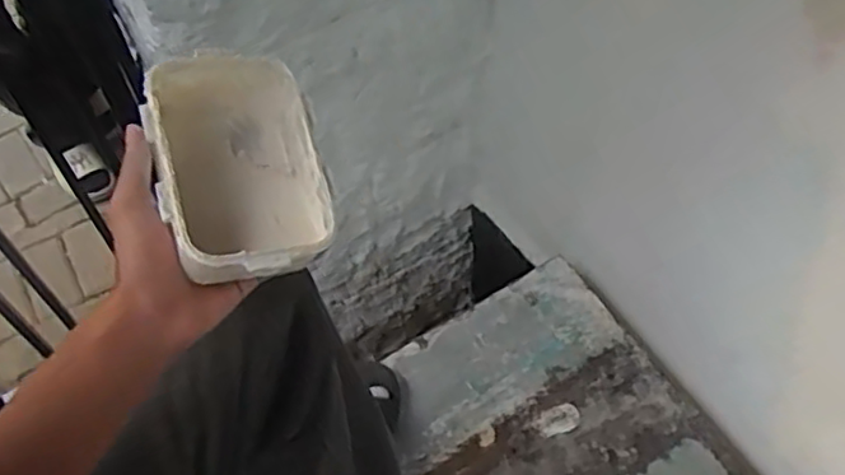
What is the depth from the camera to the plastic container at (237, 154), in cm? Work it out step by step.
Edge pixels: (216, 51), (259, 279)
True size parallel to the image plane: about 14.6 cm
Size in pixels = sqrt((259 - 216)^2 + (279 - 51)^2) = 232 px
Focal length: about 770 px
Depth = focal length * true size / size in pixels = 770 * 14.6 / 232 = 48.5 cm
